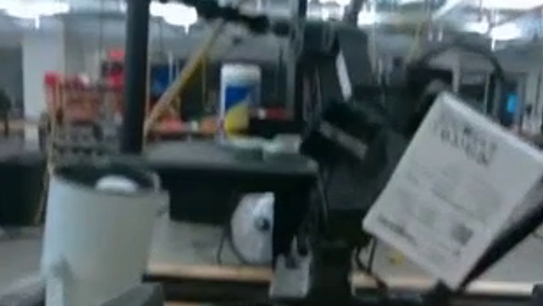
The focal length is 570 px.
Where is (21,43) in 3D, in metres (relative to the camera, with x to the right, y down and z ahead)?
(-1.630, -0.709, 3.883)

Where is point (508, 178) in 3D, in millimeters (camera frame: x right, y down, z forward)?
(177, 19, 416)

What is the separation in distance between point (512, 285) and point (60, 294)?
50.9 cm

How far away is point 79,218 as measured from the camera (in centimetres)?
54.2

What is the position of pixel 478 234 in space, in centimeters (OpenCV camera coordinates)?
(15.8, 6.2, 42.1)

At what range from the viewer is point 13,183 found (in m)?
3.28

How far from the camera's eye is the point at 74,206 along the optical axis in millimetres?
539

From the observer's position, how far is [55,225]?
21.62 inches

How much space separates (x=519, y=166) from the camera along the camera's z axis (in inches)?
16.32

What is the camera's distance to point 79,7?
3859 mm

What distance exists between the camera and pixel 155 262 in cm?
70.8

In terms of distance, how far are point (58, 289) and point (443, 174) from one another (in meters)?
0.38

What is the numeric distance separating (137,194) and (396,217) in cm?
25.7

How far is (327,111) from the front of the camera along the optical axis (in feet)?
1.75

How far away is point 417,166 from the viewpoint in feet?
1.43
